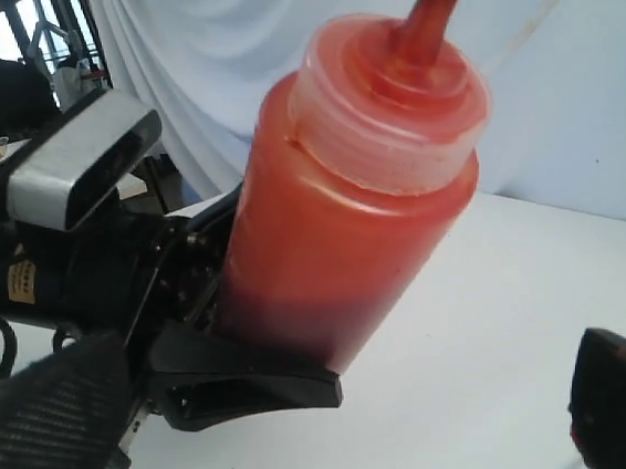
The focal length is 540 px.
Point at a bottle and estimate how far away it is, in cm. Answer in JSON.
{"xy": [362, 172], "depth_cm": 12.5}
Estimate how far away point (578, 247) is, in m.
0.537
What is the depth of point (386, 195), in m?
0.130
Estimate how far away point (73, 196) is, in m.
0.184
